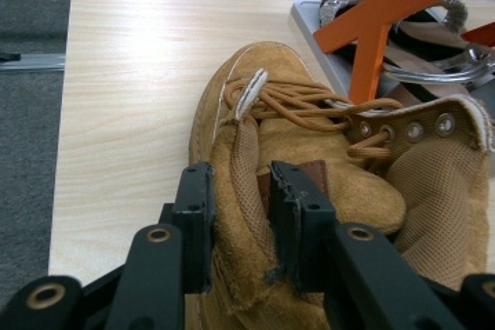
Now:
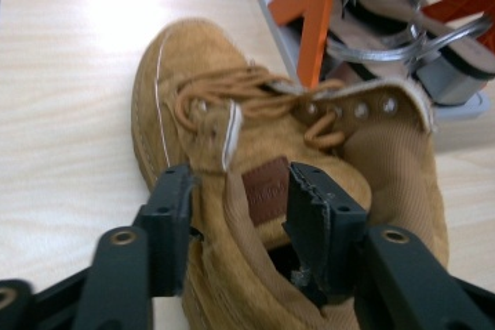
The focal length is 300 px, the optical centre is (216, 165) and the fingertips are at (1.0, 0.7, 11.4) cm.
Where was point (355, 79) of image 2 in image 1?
[412, 101]
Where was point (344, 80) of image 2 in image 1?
[400, 102]
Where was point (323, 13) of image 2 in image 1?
[379, 39]
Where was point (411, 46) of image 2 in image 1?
[477, 67]
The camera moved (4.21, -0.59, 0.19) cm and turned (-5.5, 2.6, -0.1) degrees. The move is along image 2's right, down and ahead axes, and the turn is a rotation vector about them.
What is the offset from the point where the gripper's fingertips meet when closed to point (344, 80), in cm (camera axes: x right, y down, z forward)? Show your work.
In image 1: (400, 102)
Lens distortion: small
With the camera's turn undone = (400, 102) rotated by (5.5, -2.6, 0.1) degrees = (386, 74)
Parallax in x = 386 - 344 = 42 px
Pixels from centre = 386 - 216 = 170 px
Depth = (focal length * move right - pixels from centre * move ahead) / parallax = (300 * 4.21 - 170 * 0.19) / 42 = (1263 - 32.3) / 42 = 1230.7 / 42 = 29.3 cm
Right of the camera = (x - centre x) * depth / focal length = (344 - 216) * 29.3 / 300 = 12.5 cm
Down from the camera = (y - centre y) * depth / focal length = (80 - 165) * 29.3 / 300 = -8.3 cm
From the fingertips = (right, down, depth) - fingertips = (12.5, -8.3, 29.3) - (1.0, 0.7, 11.4) = (11.5, -9.0, 17.9) cm
Would the fingertips close on that exact spot? no
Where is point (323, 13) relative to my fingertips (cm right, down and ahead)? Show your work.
In image 1: (379, 39)
Lens distortion: small
With the camera's turn undone = (379, 39) rotated by (5.5, -2.6, 0.1) degrees = (369, 7)
Parallax in x = 369 - 323 = 46 px
Pixels from centre = 369 - 216 = 153 px
Depth = (focal length * move right - pixels from centre * move ahead) / parallax = (300 * 4.21 - 153 * 0.19) / 46 = (1263 - 29.07) / 46 = 1233.93 / 46 = 26.8 cm
Right of the camera ~ 9.6 cm
Down from the camera ~ -13.8 cm
From the fingertips = (right, down, depth) - fingertips = (9.6, -13.8, 26.8) - (1.0, 0.7, 11.4) = (8.6, -14.5, 15.4) cm
Would the fingertips close on that exact spot? no
